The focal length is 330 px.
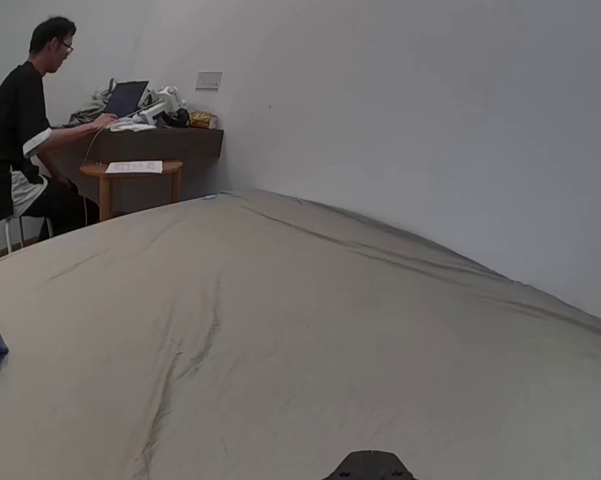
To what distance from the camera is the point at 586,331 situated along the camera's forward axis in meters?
0.77

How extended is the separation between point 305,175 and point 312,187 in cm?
6.7

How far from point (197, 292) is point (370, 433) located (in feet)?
1.44

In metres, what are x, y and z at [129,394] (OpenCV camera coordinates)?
(-0.245, 0.192, 0.389)

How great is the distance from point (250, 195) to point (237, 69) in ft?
2.21

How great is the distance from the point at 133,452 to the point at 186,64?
75.63 inches

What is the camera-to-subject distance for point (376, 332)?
0.62 meters

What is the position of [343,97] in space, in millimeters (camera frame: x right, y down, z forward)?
(151, -593, 1311)

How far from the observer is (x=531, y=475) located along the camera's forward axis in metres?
0.30

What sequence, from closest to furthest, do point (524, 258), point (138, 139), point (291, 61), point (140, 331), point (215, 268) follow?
point (140, 331)
point (215, 268)
point (524, 258)
point (138, 139)
point (291, 61)

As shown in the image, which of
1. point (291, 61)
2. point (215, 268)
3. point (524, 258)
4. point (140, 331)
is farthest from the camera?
point (291, 61)

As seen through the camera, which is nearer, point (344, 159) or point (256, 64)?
point (344, 159)

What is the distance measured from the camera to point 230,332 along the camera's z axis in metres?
0.55

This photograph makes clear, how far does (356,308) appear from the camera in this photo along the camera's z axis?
689mm

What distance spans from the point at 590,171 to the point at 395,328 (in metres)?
0.97

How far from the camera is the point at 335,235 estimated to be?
3.667 feet

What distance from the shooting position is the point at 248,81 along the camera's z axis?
5.020 feet

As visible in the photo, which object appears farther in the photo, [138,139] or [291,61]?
[291,61]

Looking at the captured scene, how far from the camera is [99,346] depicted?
1.524 ft

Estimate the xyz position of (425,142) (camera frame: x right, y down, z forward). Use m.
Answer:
(0.449, -0.385, 1.180)

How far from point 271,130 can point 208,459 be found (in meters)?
1.41

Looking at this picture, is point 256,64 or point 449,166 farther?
point 256,64

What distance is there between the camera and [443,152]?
3.772 feet
